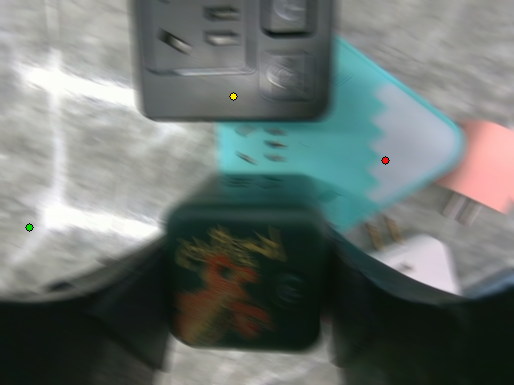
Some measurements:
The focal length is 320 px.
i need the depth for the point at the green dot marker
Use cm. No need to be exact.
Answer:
19
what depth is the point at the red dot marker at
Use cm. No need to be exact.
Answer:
15
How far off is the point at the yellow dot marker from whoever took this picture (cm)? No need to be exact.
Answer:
10
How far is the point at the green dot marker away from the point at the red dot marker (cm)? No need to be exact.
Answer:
20
